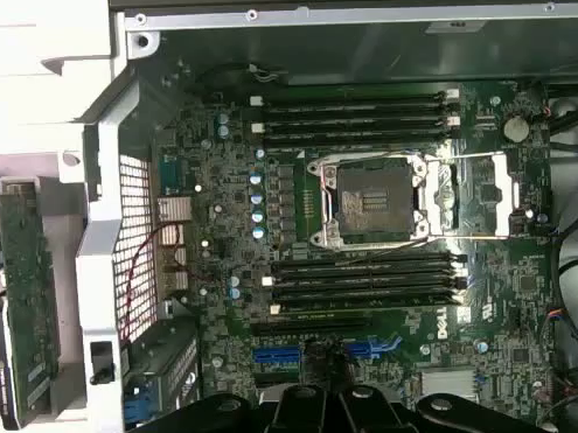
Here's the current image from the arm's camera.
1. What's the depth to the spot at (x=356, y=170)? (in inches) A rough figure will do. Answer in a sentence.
In this image, the depth of the spot at (x=356, y=170) is roughly 14 inches.
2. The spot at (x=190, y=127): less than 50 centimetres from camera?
Yes
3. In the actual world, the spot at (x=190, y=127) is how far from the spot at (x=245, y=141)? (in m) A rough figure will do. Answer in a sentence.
Taking depth into account, the spot at (x=190, y=127) and the spot at (x=245, y=141) are 0.04 metres apart.
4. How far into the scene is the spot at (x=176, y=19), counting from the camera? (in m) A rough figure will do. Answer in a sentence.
In camera coordinates, the spot at (x=176, y=19) has a depth of 0.21 metres.
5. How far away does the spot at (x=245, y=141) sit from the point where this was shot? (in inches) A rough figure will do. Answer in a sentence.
The distance between the lens and the spot at (x=245, y=141) is 14 inches.
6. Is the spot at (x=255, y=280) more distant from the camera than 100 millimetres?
Yes
